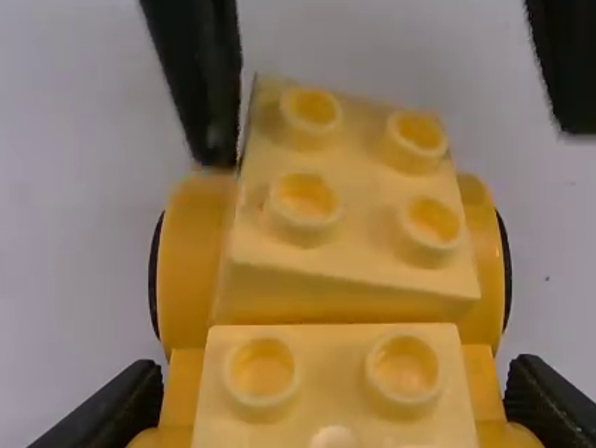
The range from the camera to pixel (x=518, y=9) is 189 mm.
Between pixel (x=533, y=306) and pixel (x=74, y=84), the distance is 139 mm.
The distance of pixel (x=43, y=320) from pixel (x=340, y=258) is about 76 mm.
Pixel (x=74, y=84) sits 165 mm from the camera.
